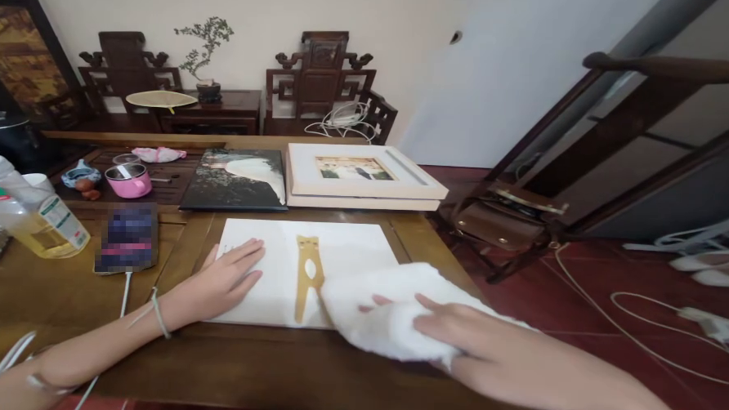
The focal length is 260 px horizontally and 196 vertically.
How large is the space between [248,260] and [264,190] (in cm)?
21.3

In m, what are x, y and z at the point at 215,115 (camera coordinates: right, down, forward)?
(-0.642, -0.548, 1.031)

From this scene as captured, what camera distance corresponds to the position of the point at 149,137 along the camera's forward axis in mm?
800

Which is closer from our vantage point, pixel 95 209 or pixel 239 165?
pixel 95 209

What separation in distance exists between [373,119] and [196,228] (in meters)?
1.213

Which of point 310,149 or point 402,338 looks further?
point 310,149

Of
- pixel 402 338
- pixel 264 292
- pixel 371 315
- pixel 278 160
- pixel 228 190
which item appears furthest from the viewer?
pixel 278 160

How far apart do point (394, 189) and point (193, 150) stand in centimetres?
57.7

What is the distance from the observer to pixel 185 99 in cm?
97.3

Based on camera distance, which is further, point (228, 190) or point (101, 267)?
point (228, 190)

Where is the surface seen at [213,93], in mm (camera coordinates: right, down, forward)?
(-634, -672, 997)

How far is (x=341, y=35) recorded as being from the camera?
3.997 ft

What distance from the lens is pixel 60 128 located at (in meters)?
0.819

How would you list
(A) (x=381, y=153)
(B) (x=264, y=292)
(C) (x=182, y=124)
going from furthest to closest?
(C) (x=182, y=124) → (A) (x=381, y=153) → (B) (x=264, y=292)

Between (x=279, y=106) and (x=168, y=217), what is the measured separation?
1.246 metres

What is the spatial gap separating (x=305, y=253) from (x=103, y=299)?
0.910 ft

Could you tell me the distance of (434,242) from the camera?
500mm

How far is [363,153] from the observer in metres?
0.665

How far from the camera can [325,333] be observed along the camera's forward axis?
0.310 m

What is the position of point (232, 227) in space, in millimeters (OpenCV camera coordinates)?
(-203, 52, 388)

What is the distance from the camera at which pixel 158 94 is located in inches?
34.86

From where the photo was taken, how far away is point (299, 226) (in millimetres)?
427

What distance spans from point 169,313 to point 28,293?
0.221 m
